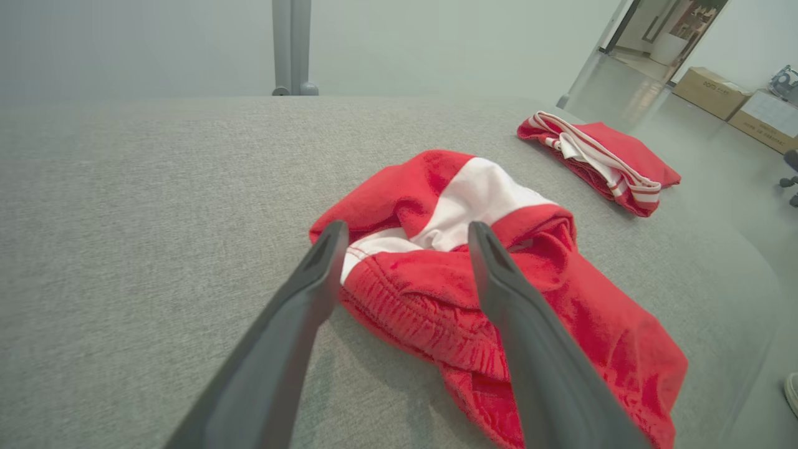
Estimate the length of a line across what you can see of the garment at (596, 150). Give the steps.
Physical size ~ 15.5 cm
Edges: (540, 111), (659, 194)
Size in the image = sqrt((659 - 540)**2 + (194 - 111)**2) = 145 px
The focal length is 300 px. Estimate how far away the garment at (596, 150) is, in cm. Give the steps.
Depth = focal length * physical size / size in the image = 300 * 15.5 / 145 = 32.1 cm
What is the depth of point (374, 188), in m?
0.151
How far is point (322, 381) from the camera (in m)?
0.146
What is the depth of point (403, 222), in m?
0.148
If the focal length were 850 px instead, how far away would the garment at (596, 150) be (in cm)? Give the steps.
Depth = focal length * physical size / size in the image = 850 * 15.5 / 145 = 90.9 cm
